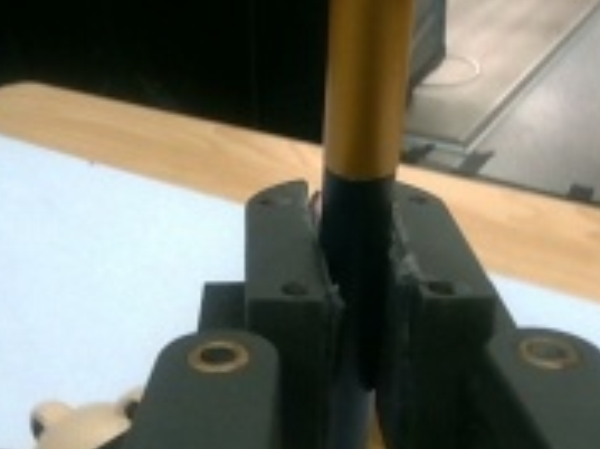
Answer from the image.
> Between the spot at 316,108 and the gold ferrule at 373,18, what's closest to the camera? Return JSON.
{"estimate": "gold ferrule at 373,18"}
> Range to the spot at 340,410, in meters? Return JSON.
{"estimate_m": 0.101}
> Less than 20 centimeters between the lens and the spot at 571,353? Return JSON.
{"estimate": true}
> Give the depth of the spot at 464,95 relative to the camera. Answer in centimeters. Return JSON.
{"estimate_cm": 207.1}
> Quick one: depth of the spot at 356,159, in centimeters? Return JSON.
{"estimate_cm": 9.0}
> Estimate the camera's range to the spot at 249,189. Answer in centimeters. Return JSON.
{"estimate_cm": 41.4}
